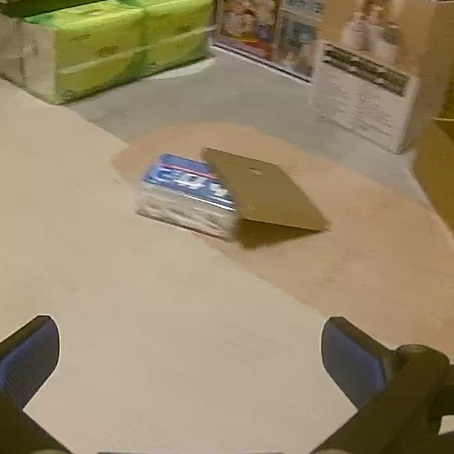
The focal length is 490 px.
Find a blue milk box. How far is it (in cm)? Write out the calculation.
Pixel: (180, 190)
Endpoints: (142, 179), (235, 207)
Apparent size = √((235 - 142)² + (207 - 179)²) = 97 px
Real size ≈ 7.4 cm
Distance = focal length · real size / apparent size = 490 · 7.4 / 97 = 37.4 cm
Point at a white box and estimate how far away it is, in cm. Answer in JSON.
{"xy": [393, 29], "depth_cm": 44.8}
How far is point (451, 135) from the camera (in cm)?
44.8
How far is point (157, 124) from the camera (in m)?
0.510
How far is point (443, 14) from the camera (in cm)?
42.1
